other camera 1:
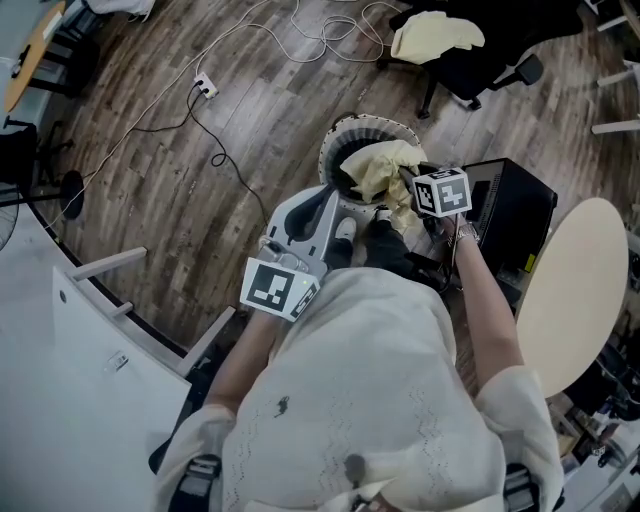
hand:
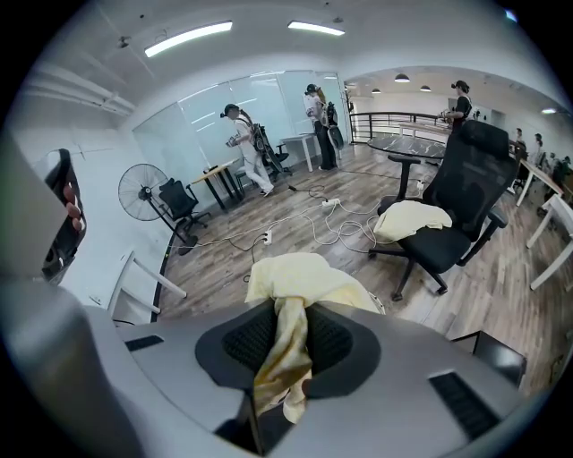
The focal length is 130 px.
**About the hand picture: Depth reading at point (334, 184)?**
225 centimetres from the camera.

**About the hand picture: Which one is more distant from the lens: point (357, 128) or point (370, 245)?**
Point (357, 128) is more distant.

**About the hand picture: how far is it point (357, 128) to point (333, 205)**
approx 485 centimetres

